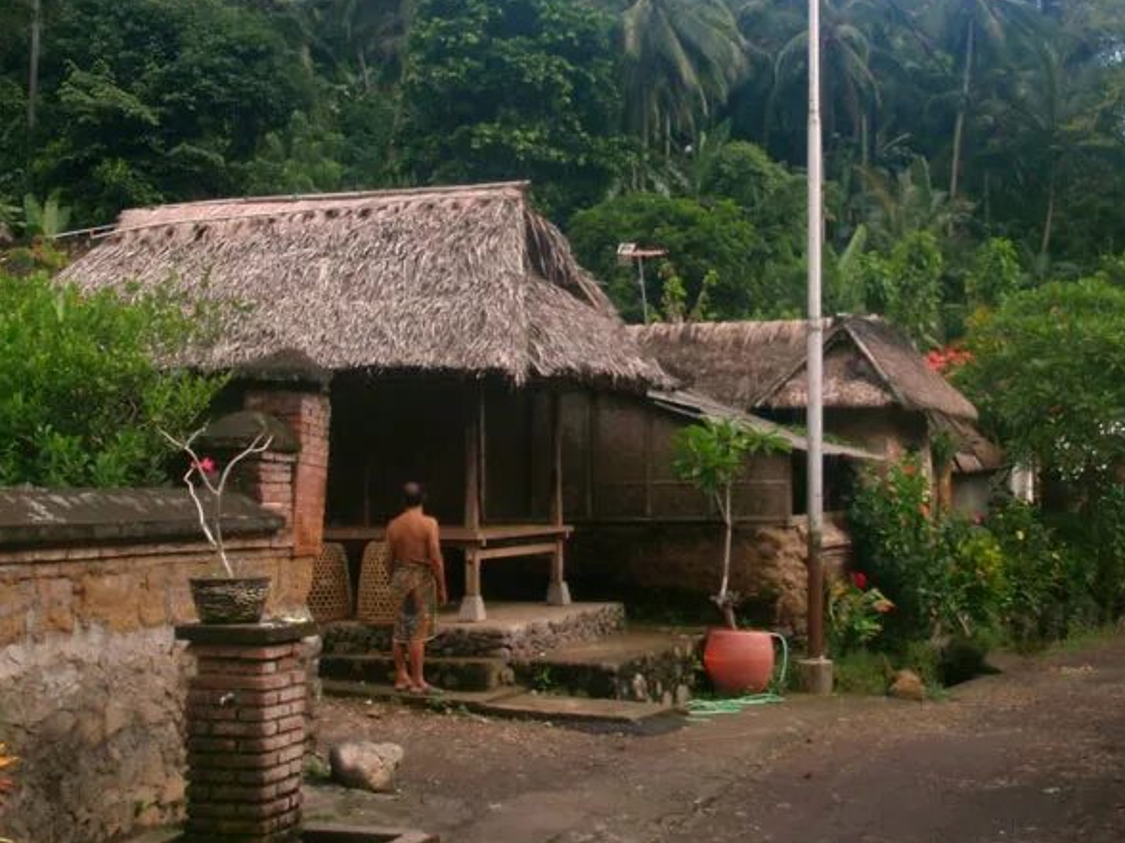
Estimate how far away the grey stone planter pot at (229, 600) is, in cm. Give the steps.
Edge pixels: (191, 600), (268, 600)
Actual size ≈ 30.4 cm
Apparent size = 268 − 191 = 77 px
Focal length ≈ 1570 px
Distance = focal length × actual size / apparent size = 1570 × 30.4 / 77 = 619.8 cm
